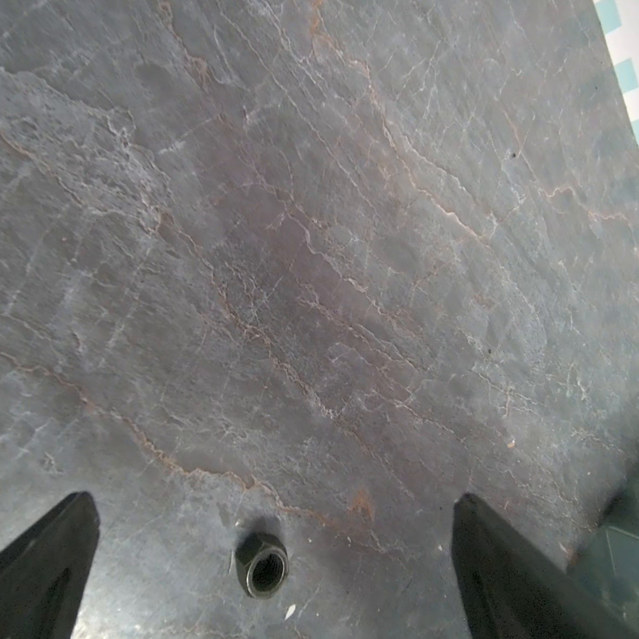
- Check whether the black nut at [261, 557] measures more than 4 cm from side to side.
- Nope
